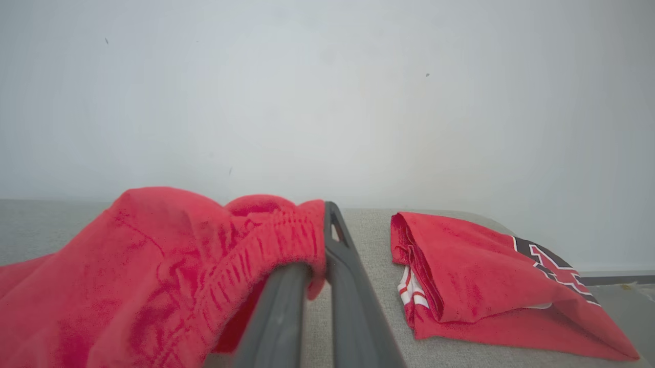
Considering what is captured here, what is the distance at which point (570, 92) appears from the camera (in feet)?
1.439

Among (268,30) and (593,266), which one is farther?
(593,266)

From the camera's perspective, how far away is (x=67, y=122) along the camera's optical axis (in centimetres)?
46.9

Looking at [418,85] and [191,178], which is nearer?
[418,85]

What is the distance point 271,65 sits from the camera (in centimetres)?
42.8

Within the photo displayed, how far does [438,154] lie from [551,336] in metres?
0.362

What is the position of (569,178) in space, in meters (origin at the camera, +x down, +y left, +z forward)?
(-0.052, -0.520, 0.514)

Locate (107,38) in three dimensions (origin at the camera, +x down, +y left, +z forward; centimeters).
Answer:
(-28.2, 37.7, 40.7)

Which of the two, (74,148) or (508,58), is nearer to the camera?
(508,58)

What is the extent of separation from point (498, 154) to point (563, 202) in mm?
211

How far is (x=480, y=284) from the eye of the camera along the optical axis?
0.713 feet

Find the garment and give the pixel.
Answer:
(153, 276)

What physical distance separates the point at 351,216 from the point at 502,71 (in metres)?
0.374

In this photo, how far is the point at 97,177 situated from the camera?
1.710ft

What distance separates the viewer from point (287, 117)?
46.7 cm

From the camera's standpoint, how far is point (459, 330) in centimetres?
20.3

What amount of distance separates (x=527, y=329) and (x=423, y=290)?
92 mm

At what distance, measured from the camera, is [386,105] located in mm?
456
